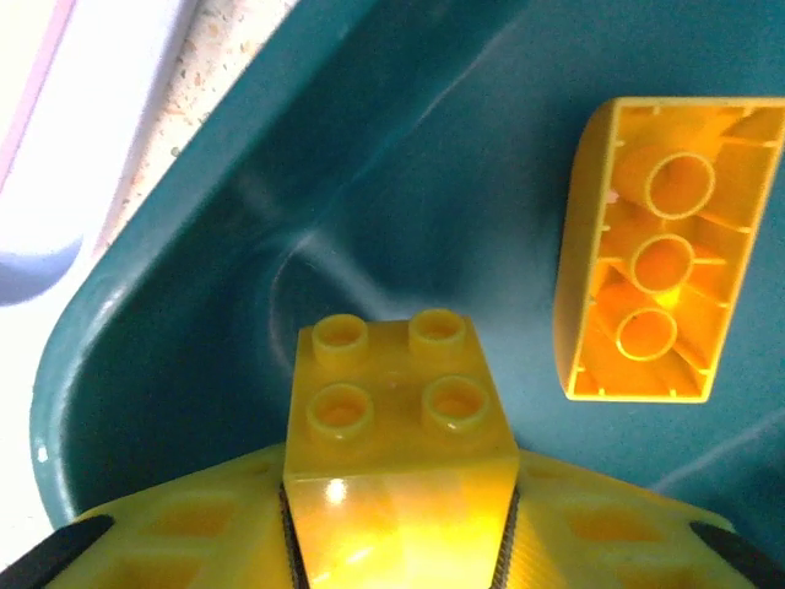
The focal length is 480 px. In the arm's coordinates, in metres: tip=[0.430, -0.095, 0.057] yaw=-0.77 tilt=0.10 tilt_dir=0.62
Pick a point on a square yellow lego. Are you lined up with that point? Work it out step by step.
Square yellow lego: pixel (399, 406)
Going straight down, the gripper lands at: (398, 469)
Offset right in the image ≈ 0.000 m
Offset up in the image ≈ 0.021 m
Image right, in the arm's axes = (cos(yaw), sin(yaw)) = (cos(-0.77), sin(-0.77)) = (0.718, -0.696)
Image up, in the arm's axes = (-sin(yaw), cos(yaw)) = (0.696, 0.718)
Move = offset right · image right + offset up · image up = 0.000 · (0.718, -0.696) + 0.021 · (0.696, 0.718) = (0.015, 0.015) m
Goal = tip + move = (0.430, -0.095) + (0.015, 0.015) = (0.445, -0.080) m
Distance to move = √(0.015² + 0.015²) = 0.021 m
Lined up (within 0.02 m)? 0.021 ≥ 0.02, so no
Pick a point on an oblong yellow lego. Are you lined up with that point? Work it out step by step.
Oblong yellow lego: pixel (656, 252)
Going straight down, the gripper lands at: (398, 469)
Offset right in the image ≈ 0.054 m
Offset up in the image ≈ 0.037 m
Image right, in the arm's axes = (cos(yaw), sin(yaw)) = (cos(-0.77), sin(-0.77)) = (0.718, -0.696)
Image up, in the arm's axes = (-sin(yaw), cos(yaw)) = (0.696, 0.718)
Move = offset right · image right + offset up · image up = 0.054 · (0.718, -0.696) + 0.037 · (0.696, 0.718) = (0.065, -0.011) m
Goal = tip + move = (0.430, -0.095) + (0.065, -0.011) = (0.495, -0.106) m
Distance to move = √(0.065² + (-0.011)²) = 0.066 m
Lined up (within 0.02 m)? 0.066 ≥ 0.02, so no
